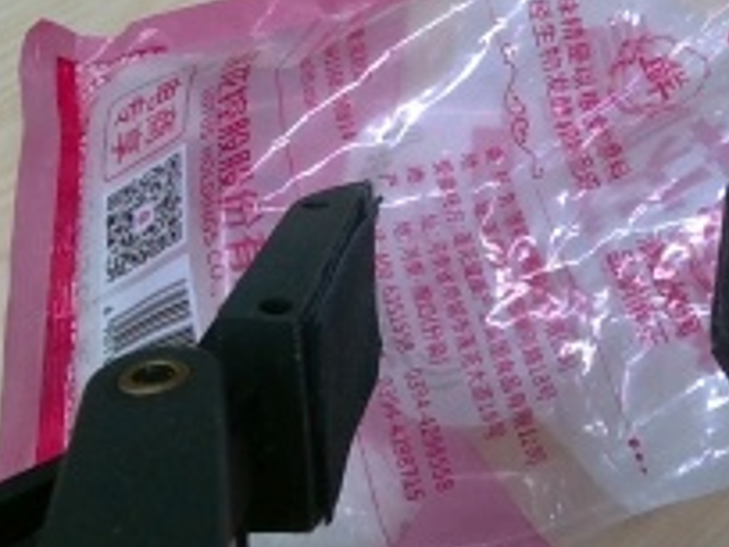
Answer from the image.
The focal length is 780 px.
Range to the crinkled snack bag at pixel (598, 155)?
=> 140 mm
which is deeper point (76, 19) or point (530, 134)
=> point (76, 19)
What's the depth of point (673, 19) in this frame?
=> 145 mm
